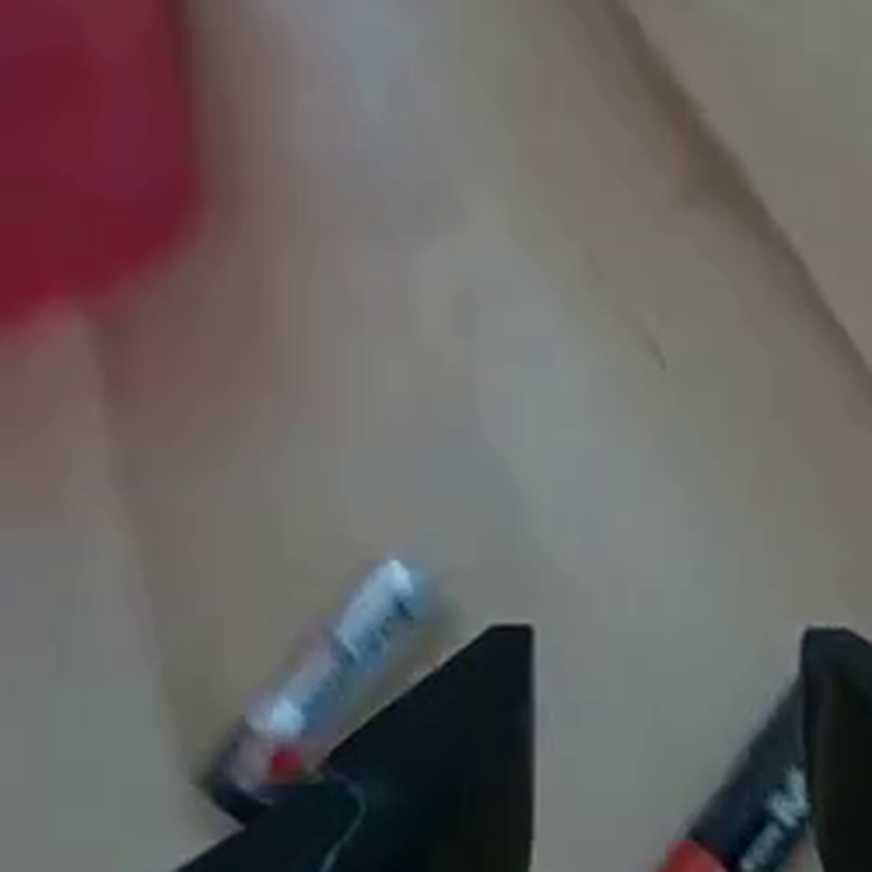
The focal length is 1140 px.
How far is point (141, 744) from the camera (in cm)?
20.9
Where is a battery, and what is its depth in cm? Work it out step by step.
Pixel: (730, 859)
Opposite edges: (708, 805), (785, 861)
Apparent size = sqrt((785 - 708)^2 + (861 - 805)^2) = 95 px
Actual size ≈ 1.3 cm
Distance = focal length * actual size / apparent size = 1140 * 1.3 / 95 = 15.6 cm
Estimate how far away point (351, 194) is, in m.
0.250
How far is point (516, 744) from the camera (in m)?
0.084
